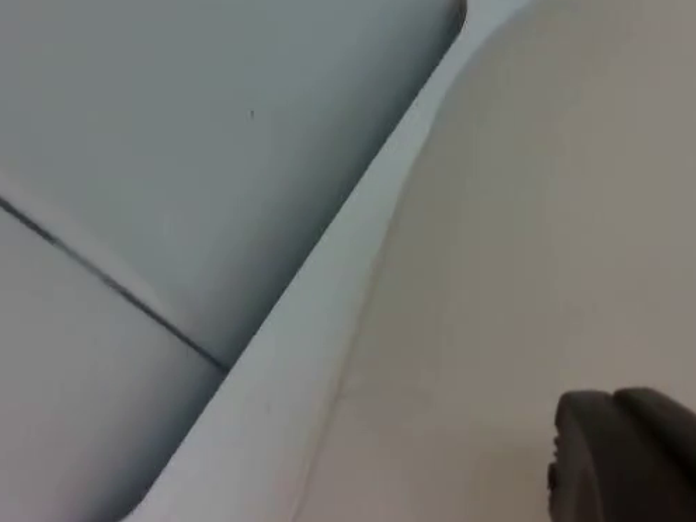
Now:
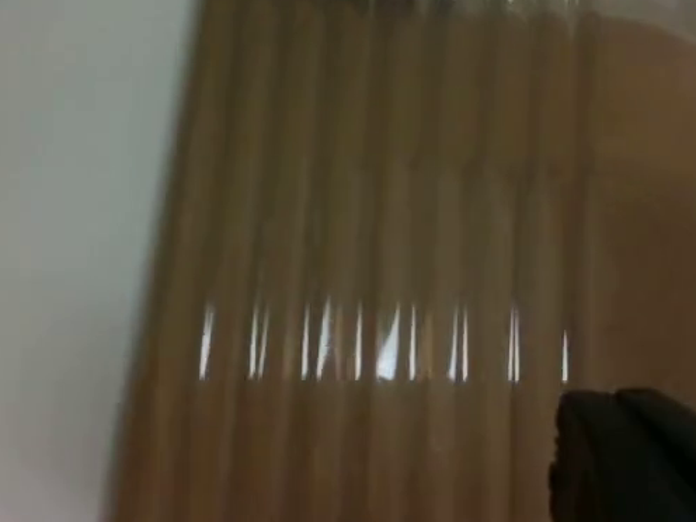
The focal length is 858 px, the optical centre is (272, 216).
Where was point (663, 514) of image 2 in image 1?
on the gripper
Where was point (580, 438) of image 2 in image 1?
on the gripper
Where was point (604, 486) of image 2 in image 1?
on the gripper
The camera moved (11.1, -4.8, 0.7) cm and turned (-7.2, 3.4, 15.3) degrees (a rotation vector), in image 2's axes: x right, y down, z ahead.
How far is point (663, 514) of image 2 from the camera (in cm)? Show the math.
Same point in image 1: it moves with the camera, so can't triangulate
Depth by eye: about 8.5 cm
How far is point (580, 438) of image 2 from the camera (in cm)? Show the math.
Same point in image 1: it moves with the camera, so can't triangulate
Depth by eye: about 10.7 cm
